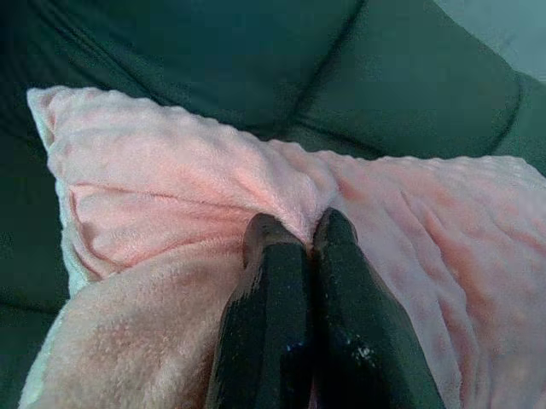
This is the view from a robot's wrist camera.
[request] is the camera less than 5cm away from pixel (123, 295)
[reply] Nope.
[request] For this image, determine the depth of pixel (415, 176).
[reply] 19.2cm.
[request] Which of these two is further from the camera: pixel (170, 69), pixel (112, 239)?
[reply] Pixel (170, 69).
[request] How far away from the viewer does pixel (187, 93) sit?
[reply] 61.6cm.
[request] Based on this photo, what's the distance between pixel (112, 239) and pixel (123, 295)?
[reply] 3.7cm.
